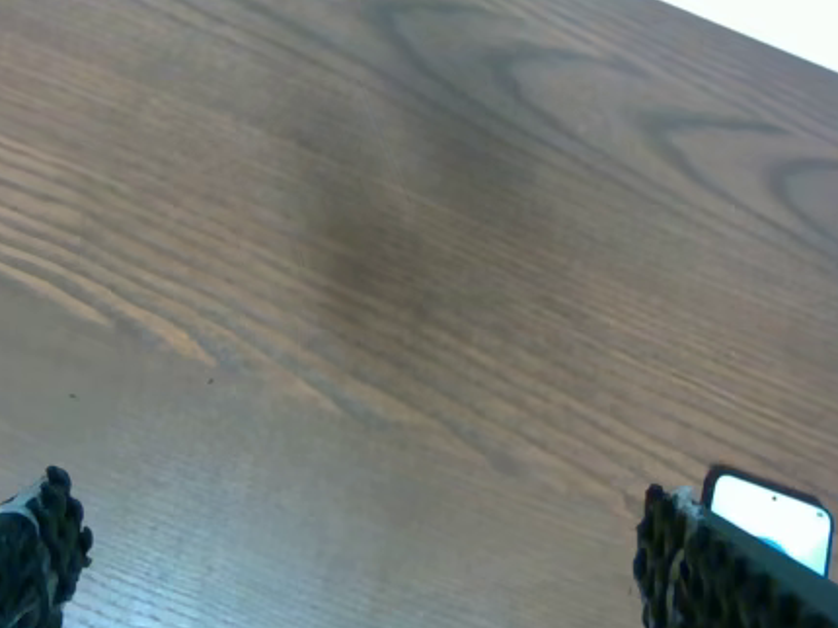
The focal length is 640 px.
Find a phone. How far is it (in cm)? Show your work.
Pixel: (770, 510)
Endpoints: (710, 473), (831, 545)
Size in pixels = √((831 - 710)² + (545 - 473)²) = 141 px
Real size ≈ 7.5 cm
Distance = focal length · real size / size in pixels = 640 · 7.5 / 141 = 34.0 cm
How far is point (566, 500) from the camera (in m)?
0.352
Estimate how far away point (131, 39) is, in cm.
38.8
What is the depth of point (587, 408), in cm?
36.6
